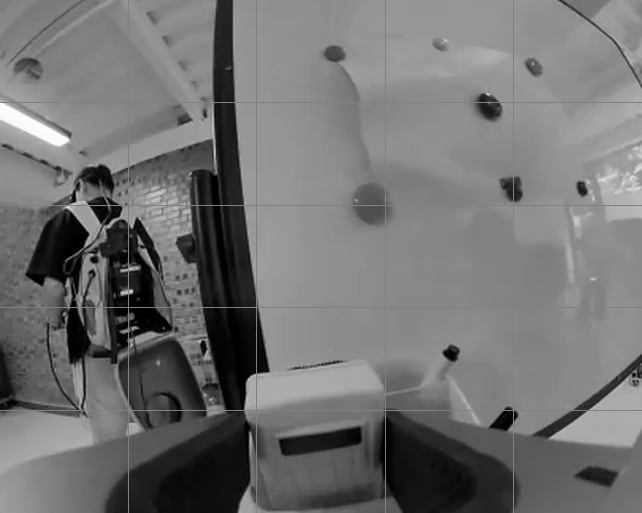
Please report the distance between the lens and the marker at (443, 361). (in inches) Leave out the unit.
5.5

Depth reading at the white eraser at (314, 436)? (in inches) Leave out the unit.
3.0

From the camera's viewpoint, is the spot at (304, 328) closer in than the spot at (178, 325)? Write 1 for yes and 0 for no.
1

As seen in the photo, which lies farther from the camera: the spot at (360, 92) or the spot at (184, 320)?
spot at (184, 320)

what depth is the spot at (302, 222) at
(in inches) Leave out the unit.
7.9

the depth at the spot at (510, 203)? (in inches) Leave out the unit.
8.6

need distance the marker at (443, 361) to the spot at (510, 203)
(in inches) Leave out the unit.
7.7

